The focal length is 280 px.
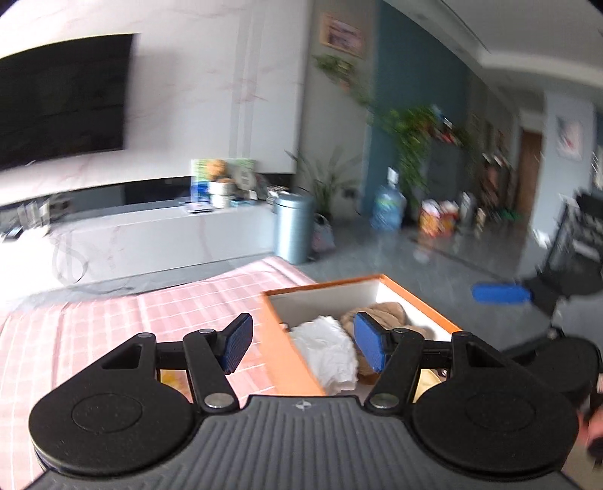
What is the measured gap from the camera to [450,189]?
2.843m

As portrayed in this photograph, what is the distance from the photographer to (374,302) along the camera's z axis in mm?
456

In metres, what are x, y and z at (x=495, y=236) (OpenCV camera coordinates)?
(2.373, -0.184, 2.860)

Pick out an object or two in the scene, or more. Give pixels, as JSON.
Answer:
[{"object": "box", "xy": [417, 303]}]

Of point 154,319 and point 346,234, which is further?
point 346,234

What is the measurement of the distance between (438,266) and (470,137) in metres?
2.254

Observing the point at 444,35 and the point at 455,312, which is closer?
the point at 455,312

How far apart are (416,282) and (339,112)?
1.463 m

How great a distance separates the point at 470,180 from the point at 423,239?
69.01 inches

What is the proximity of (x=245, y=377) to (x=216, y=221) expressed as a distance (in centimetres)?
132.6

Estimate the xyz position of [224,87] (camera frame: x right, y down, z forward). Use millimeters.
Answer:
(-497, -1042, 1517)

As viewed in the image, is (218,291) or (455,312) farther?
(455,312)

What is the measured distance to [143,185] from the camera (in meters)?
1.467

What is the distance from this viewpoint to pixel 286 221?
1.632 metres

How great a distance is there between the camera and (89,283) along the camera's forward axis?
1.210 meters

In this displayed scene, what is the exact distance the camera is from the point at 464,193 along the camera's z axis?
3095mm

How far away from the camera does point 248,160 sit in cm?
178.9

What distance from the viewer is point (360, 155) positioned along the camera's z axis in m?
2.358
